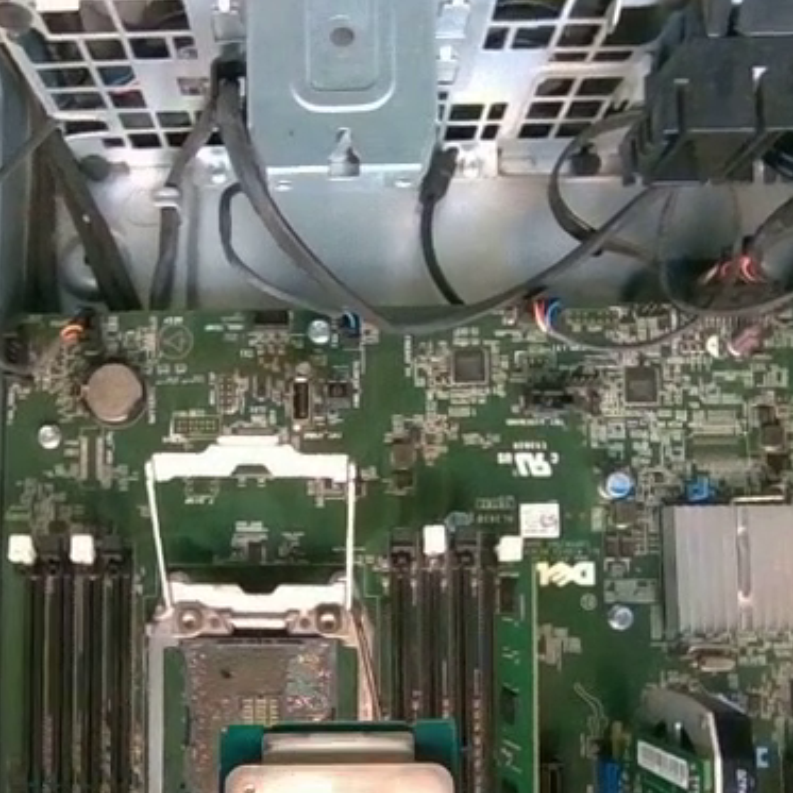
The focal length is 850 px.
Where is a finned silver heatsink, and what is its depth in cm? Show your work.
Position in the image: (738, 558)
Edges: (737, 504), (742, 632)
Size in the image = √((742 − 737)² + (632 − 504)²) = 128 px
True size ≈ 4.1 cm
Distance = focal length × true size ÷ size in the image = 850 × 4.1 ÷ 128 = 27.2 cm
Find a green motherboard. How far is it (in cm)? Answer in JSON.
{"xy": [526, 483], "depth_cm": 28.7}
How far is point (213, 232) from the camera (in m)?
0.314
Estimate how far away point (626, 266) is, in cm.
30.2
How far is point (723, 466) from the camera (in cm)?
28.3
